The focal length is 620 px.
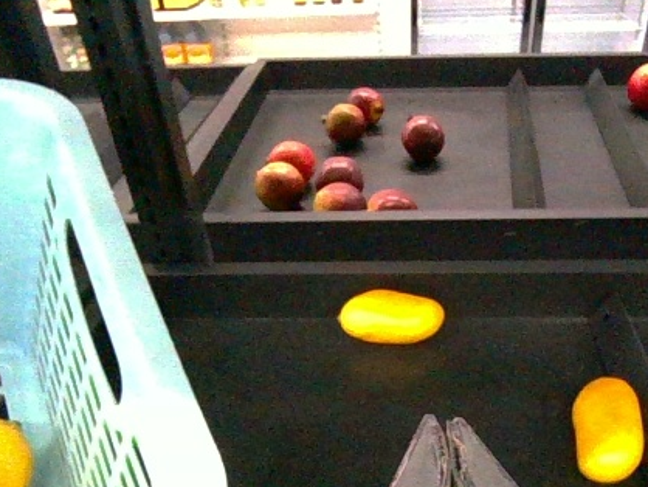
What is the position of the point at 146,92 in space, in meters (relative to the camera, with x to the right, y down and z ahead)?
(-0.195, -0.166, 0.728)

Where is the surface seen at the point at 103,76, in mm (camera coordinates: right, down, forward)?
(-236, -178, 714)

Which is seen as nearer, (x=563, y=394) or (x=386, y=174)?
(x=563, y=394)

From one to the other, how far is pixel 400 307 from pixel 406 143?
1.404 ft

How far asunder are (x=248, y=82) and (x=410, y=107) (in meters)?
0.33

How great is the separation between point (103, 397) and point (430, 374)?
44.7 centimetres

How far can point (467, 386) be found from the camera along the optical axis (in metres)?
0.65

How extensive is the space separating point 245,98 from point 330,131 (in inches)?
7.82

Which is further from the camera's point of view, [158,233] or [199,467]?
[158,233]

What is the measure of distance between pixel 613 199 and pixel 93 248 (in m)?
0.83

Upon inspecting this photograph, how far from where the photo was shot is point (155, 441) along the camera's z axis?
22.6cm

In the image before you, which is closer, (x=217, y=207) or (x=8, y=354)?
(x=8, y=354)

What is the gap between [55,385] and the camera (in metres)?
0.39

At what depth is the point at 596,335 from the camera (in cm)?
70.3

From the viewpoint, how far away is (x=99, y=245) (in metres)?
0.28

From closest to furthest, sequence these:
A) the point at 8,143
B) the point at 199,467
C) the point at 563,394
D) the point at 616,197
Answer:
the point at 199,467, the point at 8,143, the point at 563,394, the point at 616,197

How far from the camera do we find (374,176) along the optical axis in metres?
1.04

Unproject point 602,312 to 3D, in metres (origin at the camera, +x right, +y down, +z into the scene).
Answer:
(0.334, 0.082, 0.705)

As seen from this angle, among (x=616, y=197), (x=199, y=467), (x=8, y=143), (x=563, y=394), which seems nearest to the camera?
(x=199, y=467)

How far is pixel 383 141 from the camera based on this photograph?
1.15m

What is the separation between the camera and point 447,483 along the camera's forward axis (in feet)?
0.26

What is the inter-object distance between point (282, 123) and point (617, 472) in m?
0.93

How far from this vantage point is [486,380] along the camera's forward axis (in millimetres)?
660
